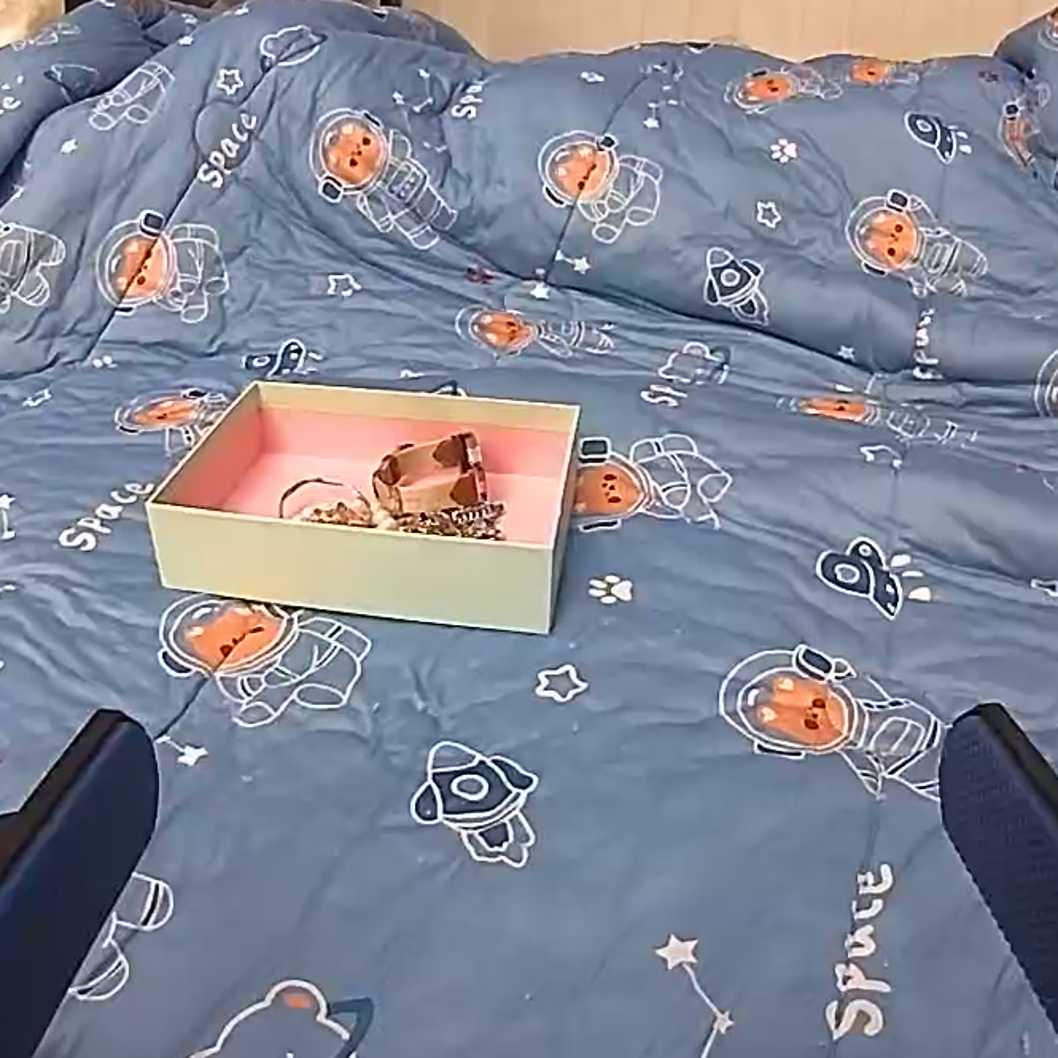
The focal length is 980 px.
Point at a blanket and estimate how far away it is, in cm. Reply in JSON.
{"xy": [559, 1009], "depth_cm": 26.7}
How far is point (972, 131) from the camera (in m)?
0.79
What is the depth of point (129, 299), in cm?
71.3
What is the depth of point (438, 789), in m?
0.35
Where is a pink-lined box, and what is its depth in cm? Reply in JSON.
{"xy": [223, 535], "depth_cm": 44.8}
